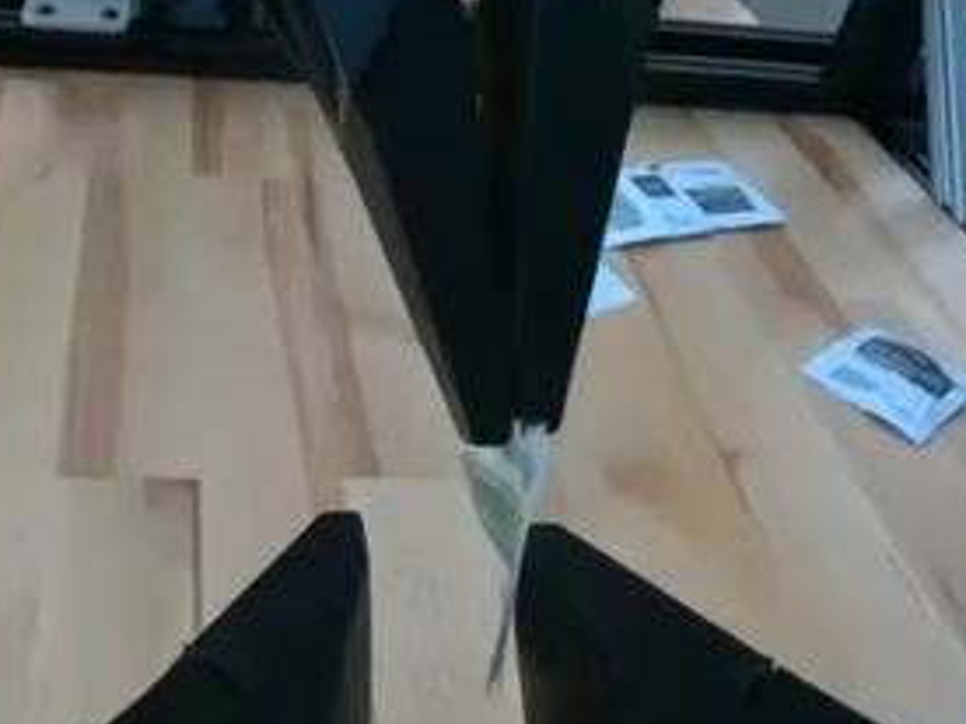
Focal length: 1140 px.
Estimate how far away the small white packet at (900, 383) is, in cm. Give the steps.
Physical span ≈ 5.0 cm
Edges: (835, 344), (954, 417)
Span in pixels = sqrt((954 - 835)^2 + (417 - 344)^2) = 140 px
Depth = focal length * physical span / span in pixels = 1140 * 5.0 / 140 = 40.7 cm
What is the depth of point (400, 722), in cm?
28.9
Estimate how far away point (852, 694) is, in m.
0.312
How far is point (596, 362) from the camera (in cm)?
41.9
